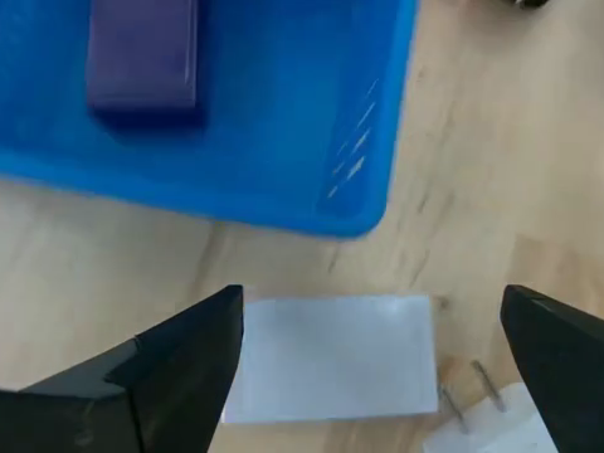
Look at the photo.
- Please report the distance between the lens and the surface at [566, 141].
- 14.4 cm
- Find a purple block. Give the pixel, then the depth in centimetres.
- [140, 57], 13.4 cm
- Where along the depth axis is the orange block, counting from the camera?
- I don't see the orange block anywhere in the frame.
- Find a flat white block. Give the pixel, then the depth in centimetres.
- [330, 369], 13.0 cm
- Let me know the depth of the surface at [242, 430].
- 12.9 cm
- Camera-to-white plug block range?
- 11.6 cm
